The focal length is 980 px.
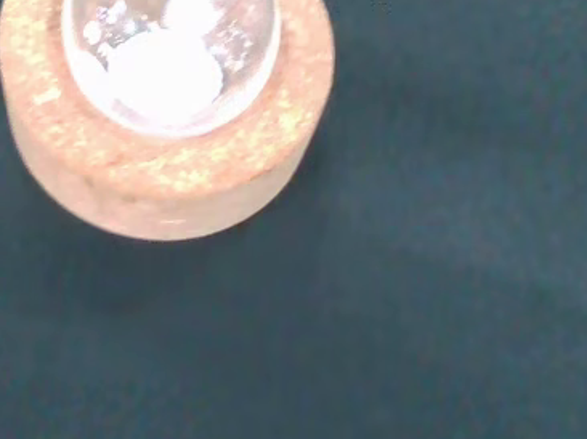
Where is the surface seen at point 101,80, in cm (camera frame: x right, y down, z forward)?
(-4.3, -3.2, 22.1)

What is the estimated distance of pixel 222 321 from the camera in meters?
0.239

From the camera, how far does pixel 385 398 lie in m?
0.240

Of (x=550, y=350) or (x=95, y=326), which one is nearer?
(x=95, y=326)

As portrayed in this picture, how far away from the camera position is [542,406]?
24.7cm

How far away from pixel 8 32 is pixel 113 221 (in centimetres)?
5.0

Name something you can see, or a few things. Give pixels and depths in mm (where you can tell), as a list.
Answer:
- cork ring [164, 148]
- flask [167, 26]: 213 mm

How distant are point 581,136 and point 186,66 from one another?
0.386 feet

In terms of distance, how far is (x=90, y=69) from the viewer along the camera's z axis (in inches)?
8.70

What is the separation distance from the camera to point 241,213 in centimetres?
24.4

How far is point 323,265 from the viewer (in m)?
0.250

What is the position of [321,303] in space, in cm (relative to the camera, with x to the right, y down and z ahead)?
(0.7, 2.1, 24.6)

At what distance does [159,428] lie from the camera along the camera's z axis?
0.743 ft

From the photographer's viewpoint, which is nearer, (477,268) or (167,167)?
(167,167)

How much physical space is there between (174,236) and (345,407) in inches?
2.34

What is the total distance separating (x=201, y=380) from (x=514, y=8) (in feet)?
0.465

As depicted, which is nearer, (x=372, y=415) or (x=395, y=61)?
(x=372, y=415)

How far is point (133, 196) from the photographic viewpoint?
0.221 metres
